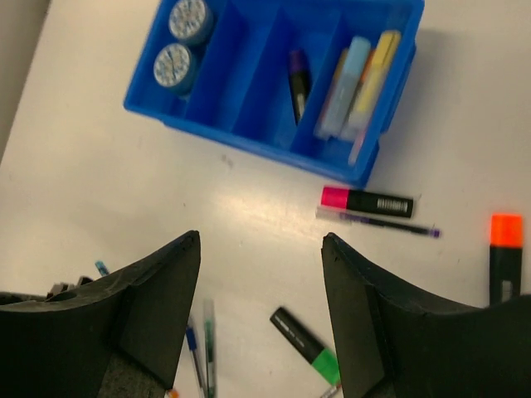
Input: Where along the depth axis is the purple-capped highlighter at (297, 64), counting from the camera? A rough figure will do. Tell me briefly.
Output: 429 millimeters.
Input: How far do the fingertips need to slide left or right to match up with the purple-capped highlighter at (297, 64)? A rough figure will do. Tell me briefly.
Output: Maybe 36 millimeters to the right.
Input: sideways move needed to align with the orange highlighter at (506, 225)? A rough figure will do. Tell me briefly.
Output: 240 millimeters to the right.
Input: How far must the jaws travel forward to reach the level of the orange highlighter at (506, 225)? A rough figure will do. Tell me briefly.
Output: I'd say 106 millimeters.
